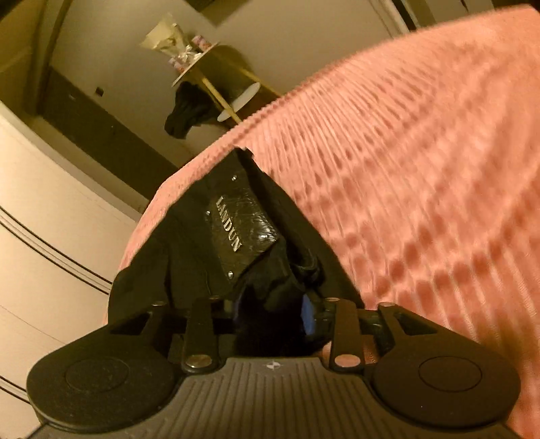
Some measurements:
Input: Depth reading at the spot at (x=241, y=102)?
Output: 59.1 inches
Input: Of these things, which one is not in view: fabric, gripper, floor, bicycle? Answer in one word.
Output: Bicycle
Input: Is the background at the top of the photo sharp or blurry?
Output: Blurry
Input: Tell me the distance between the spot at (x=241, y=102) and the dark garment at (x=186, y=111).
Output: 16.2 inches
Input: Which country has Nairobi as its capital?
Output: Kenya
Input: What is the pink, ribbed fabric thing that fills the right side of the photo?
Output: A quilt or bedspread
